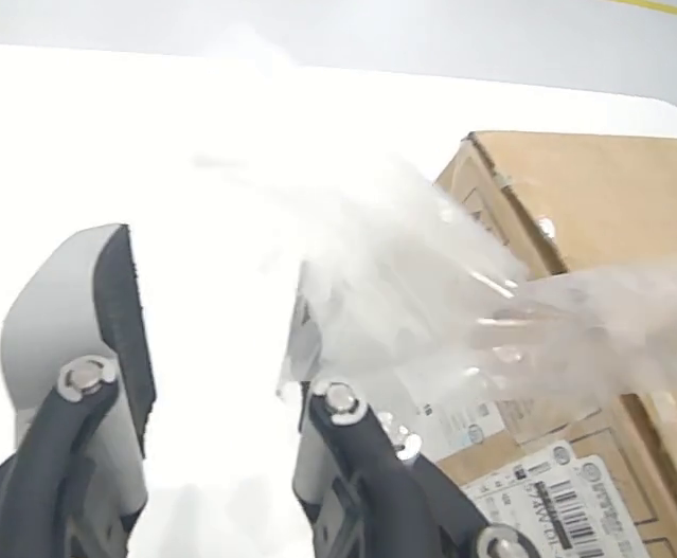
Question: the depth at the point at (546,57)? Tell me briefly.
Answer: The depth of the point at (546,57) is 2.17 m.

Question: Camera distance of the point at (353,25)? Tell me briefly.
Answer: The point at (353,25) is at a depth of 1.84 m.

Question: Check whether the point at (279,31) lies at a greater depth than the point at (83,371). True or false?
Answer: true

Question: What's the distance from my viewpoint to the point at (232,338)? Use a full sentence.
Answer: The camera sees the point at (232,338) at a depth of 0.32 m.

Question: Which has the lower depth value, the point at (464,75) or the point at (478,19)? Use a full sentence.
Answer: Of the point at (464,75) and the point at (478,19), the lower depth value goes to the point at (464,75).

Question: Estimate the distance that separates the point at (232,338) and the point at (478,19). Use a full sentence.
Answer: The direct distance between the point at (232,338) and the point at (478,19) works out to 2.24 m.

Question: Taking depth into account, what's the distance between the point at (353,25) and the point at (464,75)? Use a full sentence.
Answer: Between the point at (353,25) and the point at (464,75), the distance is 0.43 m.

